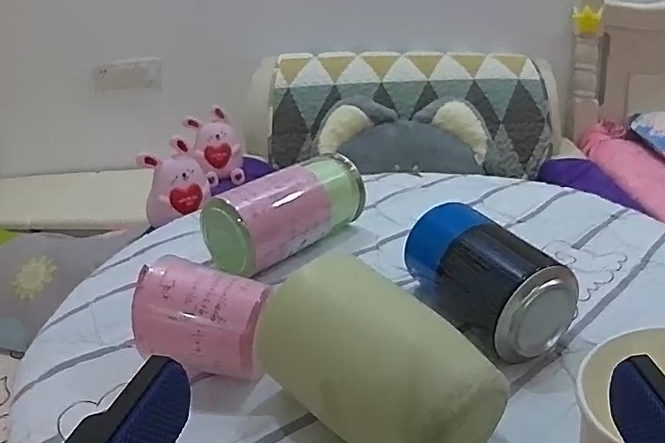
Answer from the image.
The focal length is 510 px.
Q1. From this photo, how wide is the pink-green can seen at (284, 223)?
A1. ~6.4 cm

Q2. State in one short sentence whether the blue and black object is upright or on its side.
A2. It is lying on its side.

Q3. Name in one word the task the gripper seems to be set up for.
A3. Grasping

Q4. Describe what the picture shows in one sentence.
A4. Several colorful cylindrical objects lie on a round table with a striped white cover, with two pink rabbit figures and a gray eared plush behind it and gripper jaws at the bottom edge.

